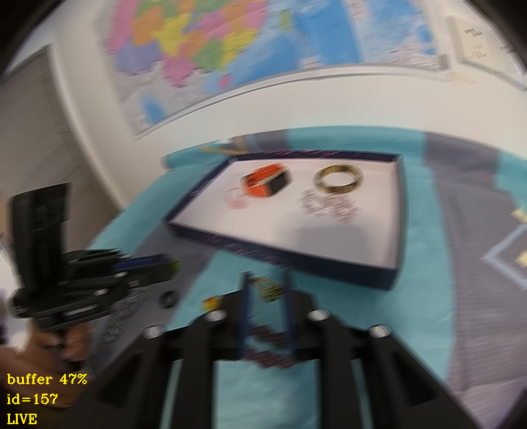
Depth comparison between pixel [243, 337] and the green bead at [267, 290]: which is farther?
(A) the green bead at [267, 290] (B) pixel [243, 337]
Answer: A
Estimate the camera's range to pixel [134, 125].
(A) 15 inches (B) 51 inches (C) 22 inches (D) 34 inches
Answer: C
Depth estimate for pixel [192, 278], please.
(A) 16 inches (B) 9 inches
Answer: B
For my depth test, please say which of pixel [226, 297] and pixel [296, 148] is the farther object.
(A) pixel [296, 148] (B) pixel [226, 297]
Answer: A
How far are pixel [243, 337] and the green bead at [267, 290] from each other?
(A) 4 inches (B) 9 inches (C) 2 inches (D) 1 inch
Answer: C
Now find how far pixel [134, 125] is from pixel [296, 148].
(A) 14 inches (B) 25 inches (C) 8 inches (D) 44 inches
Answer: B
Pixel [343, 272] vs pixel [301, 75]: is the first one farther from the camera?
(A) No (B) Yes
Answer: A
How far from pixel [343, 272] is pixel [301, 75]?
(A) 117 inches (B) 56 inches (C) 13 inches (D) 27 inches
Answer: C
